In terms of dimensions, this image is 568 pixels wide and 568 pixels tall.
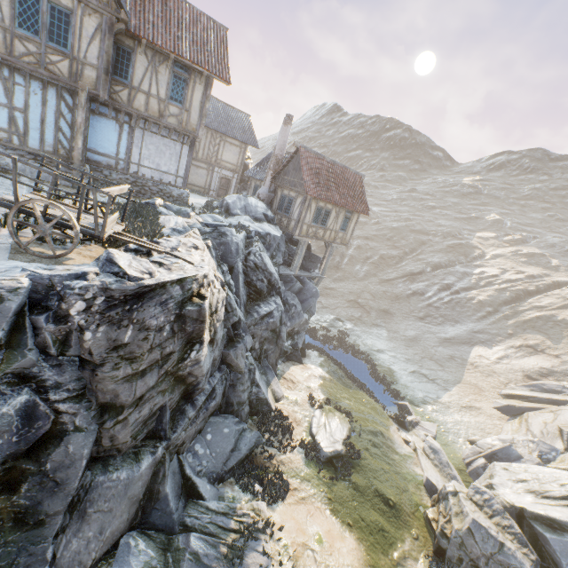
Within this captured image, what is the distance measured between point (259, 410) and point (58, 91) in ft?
52.3

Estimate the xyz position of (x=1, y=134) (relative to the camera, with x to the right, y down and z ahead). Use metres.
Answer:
(-11.17, -5.91, 11.23)

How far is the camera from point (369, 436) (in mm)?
15836

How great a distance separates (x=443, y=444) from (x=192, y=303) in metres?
20.0

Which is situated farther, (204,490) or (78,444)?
(204,490)

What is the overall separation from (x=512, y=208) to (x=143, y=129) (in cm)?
8809

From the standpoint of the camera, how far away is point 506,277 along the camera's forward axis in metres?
41.9

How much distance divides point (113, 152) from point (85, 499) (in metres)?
14.8

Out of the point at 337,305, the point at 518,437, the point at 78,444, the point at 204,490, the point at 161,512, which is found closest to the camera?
the point at 78,444

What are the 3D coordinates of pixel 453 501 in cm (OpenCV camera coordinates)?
(722, 926, 1207)

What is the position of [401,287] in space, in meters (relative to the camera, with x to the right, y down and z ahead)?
(16.90, 0.45, 40.81)

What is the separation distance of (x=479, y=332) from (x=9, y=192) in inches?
1587

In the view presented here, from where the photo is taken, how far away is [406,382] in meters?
25.0

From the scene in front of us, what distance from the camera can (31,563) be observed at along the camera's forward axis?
5406mm

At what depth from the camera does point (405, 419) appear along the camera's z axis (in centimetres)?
1917

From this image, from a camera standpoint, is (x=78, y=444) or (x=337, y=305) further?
(x=337, y=305)

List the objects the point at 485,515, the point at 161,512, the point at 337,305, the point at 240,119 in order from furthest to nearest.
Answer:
the point at 337,305 → the point at 240,119 → the point at 485,515 → the point at 161,512

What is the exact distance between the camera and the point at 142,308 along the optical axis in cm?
577

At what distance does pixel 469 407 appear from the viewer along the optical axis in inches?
897

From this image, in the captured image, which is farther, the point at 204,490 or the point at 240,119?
the point at 240,119

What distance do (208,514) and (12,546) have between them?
4947 millimetres

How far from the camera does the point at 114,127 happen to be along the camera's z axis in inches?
556

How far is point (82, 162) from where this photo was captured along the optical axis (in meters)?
12.8
